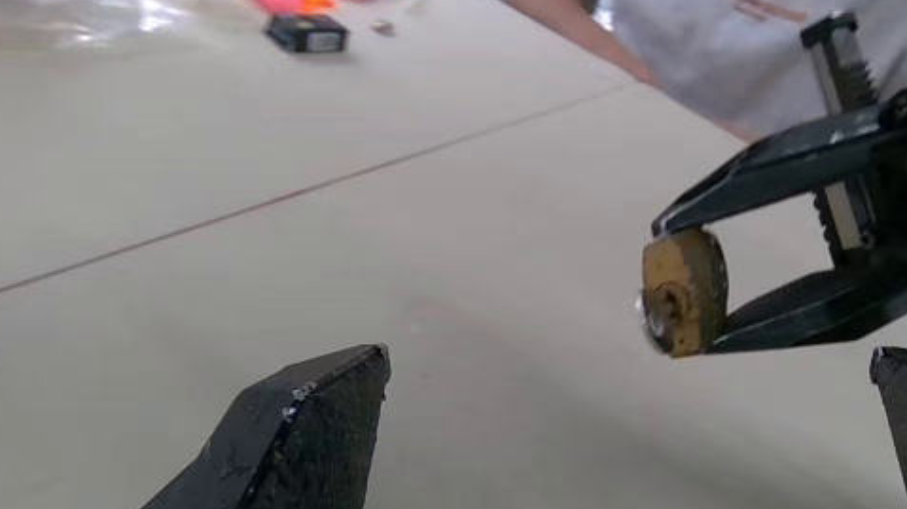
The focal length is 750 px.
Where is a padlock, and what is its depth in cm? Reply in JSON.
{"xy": [686, 290], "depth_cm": 16.6}
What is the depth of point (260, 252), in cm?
29.8
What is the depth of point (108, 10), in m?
0.41
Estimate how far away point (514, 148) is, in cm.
47.3
